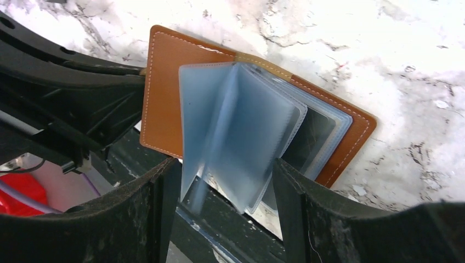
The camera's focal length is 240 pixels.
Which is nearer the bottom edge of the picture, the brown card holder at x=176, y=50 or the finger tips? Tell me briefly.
The finger tips are closer to the bottom edge than the brown card holder at x=176, y=50.

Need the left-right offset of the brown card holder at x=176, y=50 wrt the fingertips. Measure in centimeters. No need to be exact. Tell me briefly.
For the brown card holder: 3 cm left.

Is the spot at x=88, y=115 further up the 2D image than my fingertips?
Yes.

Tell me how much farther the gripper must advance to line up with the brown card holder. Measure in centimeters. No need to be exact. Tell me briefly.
6 cm in the pointing direction.

